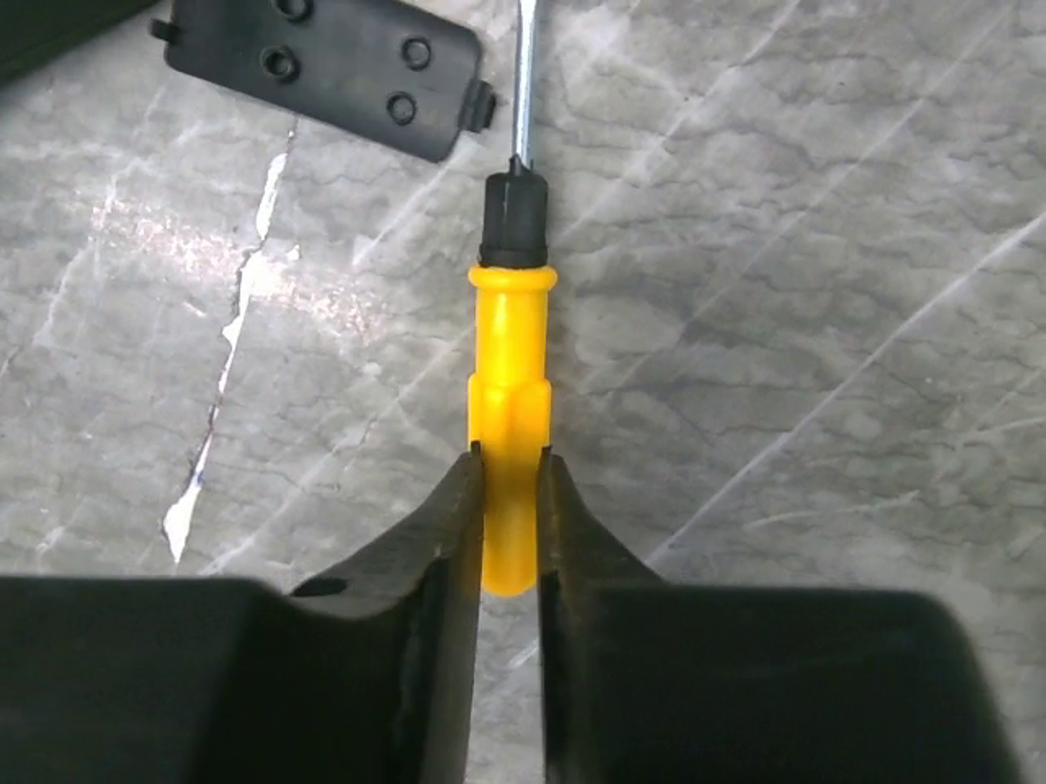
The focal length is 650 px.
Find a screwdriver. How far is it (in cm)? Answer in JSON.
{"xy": [514, 278], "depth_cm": 13.3}
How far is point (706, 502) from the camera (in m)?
0.169
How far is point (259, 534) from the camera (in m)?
0.169
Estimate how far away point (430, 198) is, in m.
0.143
